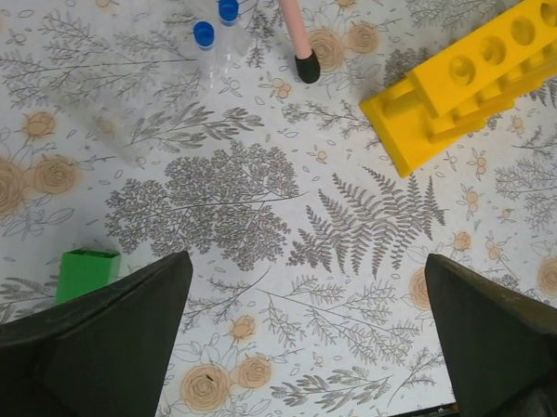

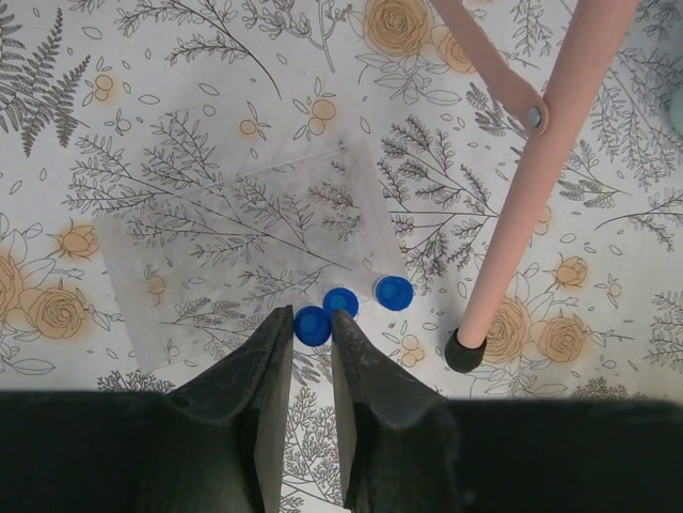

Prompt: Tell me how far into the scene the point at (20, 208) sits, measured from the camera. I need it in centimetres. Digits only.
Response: 22.7

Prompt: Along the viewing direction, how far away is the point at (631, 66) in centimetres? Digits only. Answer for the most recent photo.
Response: 27.9

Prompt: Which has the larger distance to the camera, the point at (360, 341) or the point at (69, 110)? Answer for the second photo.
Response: point at (69, 110)

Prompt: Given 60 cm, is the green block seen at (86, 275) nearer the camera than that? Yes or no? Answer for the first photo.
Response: yes

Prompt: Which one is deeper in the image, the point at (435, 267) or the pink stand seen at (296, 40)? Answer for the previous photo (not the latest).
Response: pink stand seen at (296, 40)

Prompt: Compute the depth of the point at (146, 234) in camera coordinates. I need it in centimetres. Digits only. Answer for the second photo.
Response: 23.6

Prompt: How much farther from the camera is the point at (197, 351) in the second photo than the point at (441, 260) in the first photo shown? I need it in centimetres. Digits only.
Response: 10.9

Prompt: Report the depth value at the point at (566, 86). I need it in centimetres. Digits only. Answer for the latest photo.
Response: 12.8

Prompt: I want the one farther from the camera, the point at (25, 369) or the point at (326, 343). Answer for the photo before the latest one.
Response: point at (326, 343)

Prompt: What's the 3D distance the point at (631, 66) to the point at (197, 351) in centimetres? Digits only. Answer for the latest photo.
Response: 29.9

